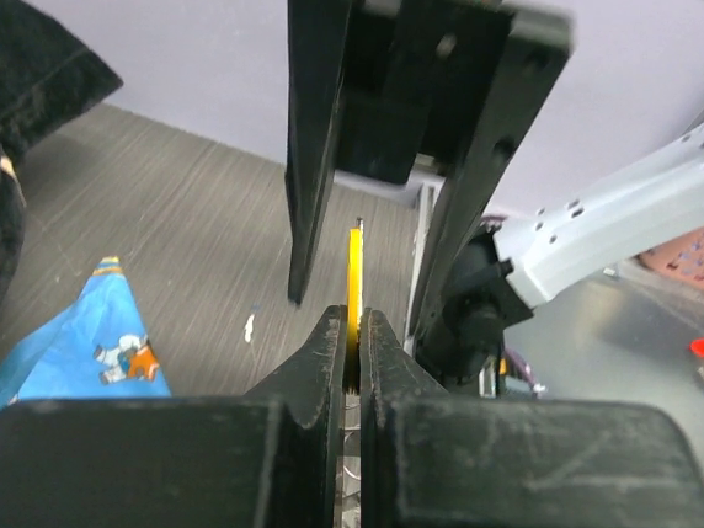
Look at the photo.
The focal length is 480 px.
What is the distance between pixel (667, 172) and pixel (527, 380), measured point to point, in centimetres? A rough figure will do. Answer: About 27cm
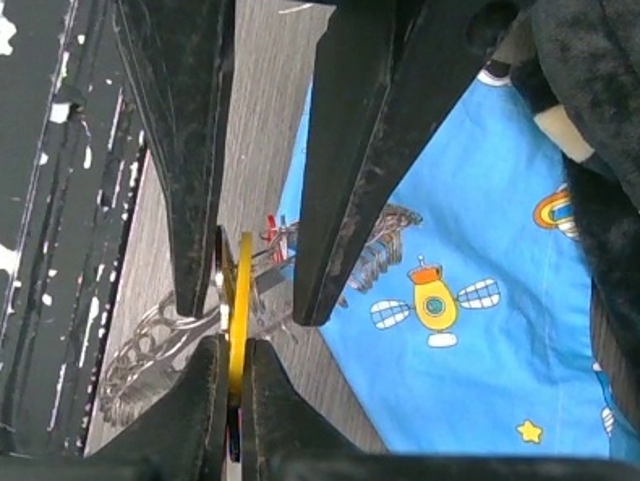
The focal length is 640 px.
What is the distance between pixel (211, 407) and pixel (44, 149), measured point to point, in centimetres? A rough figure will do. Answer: About 32cm
